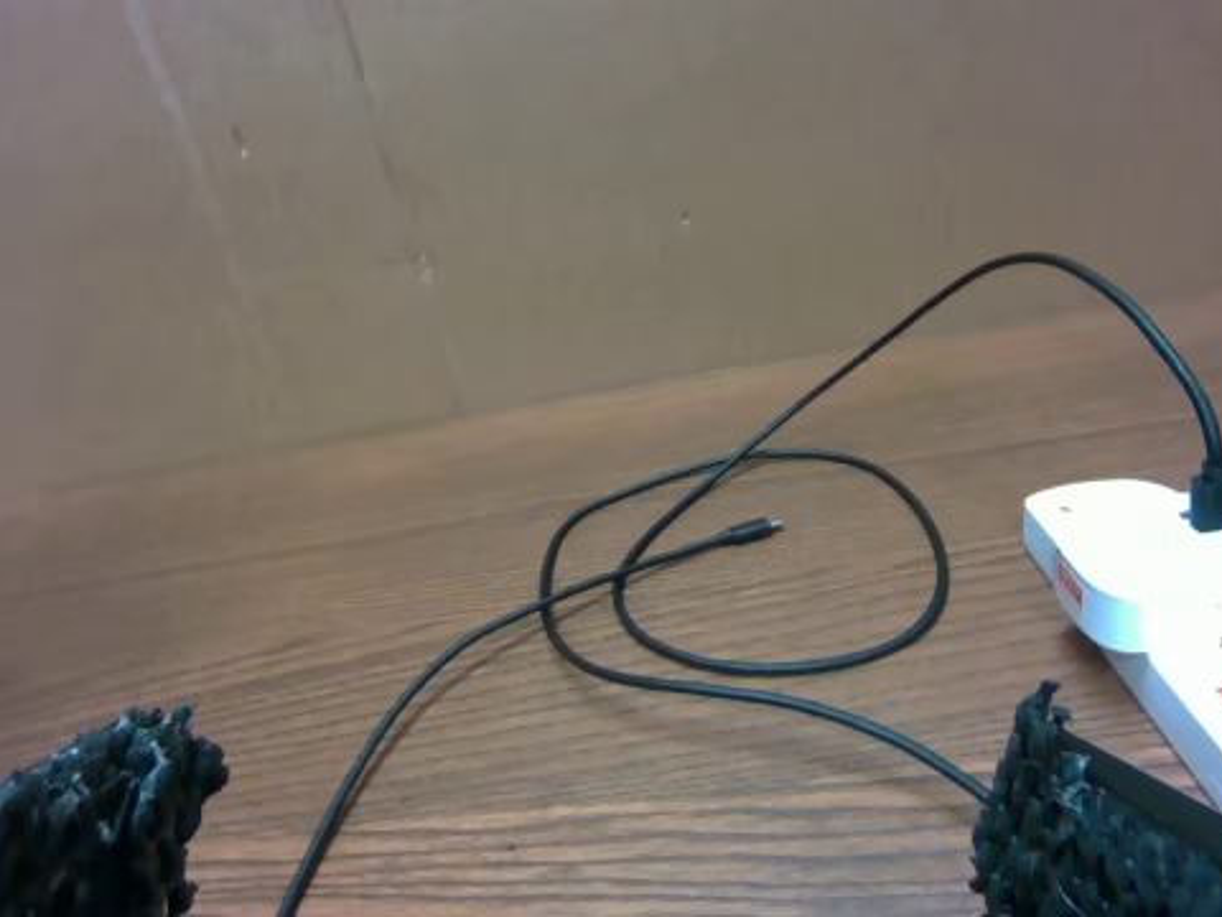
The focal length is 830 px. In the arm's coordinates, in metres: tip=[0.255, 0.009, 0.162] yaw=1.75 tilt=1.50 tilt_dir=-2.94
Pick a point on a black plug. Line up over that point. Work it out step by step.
Black plug: at (1215, 485)
Going straight down, the gripper lands: below the picture
Offset right in the picture ≈ 0.183 m
Offset up in the picture ≈ 0.166 m
Picture right, in the arm's axes = (cos(yaw), sin(yaw)) = (cos(1.75), sin(1.75)) = (-0.178, 0.984)
Picture up, in the arm's axes = (-sin(yaw), cos(yaw)) = (-0.984, -0.178)
Move = offset right × picture right + offset up × picture up = 0.183 × (-0.178, 0.984) + 0.166 × (-0.984, -0.178) = (-0.196, 0.151) m
New position = tip + move = (0.255, 0.009) + (-0.196, 0.151) = (0.059, 0.160) m
Distance to move = √((-0.196)² + 0.151²) = 0.247 m
Lined up before moving (within 0.02 m)? 0.247 ≥ 0.02, so no
